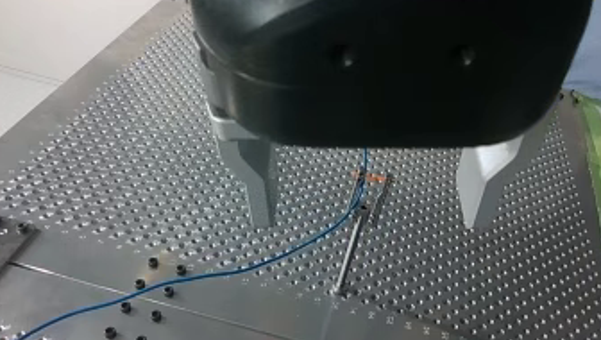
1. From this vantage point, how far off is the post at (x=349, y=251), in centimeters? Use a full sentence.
Measured from the camera, the post at (x=349, y=251) is 55.2 cm away.
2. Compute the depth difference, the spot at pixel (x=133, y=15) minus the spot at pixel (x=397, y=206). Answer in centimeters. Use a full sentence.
From the camera, the spot at pixel (x=133, y=15) is more distant than the spot at pixel (x=397, y=206) by 100.8 cm.
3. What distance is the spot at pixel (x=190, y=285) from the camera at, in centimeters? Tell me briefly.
The depth of the spot at pixel (x=190, y=285) is 56.5 cm.
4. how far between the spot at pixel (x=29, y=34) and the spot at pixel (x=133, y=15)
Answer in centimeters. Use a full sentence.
Going straight from the spot at pixel (x=29, y=34) to the spot at pixel (x=133, y=15) covers 40.0 cm.
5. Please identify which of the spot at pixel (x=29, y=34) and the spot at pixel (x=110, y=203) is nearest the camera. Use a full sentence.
When the spot at pixel (x=29, y=34) and the spot at pixel (x=110, y=203) are compared by distance to the camera, the closer is the spot at pixel (x=110, y=203).
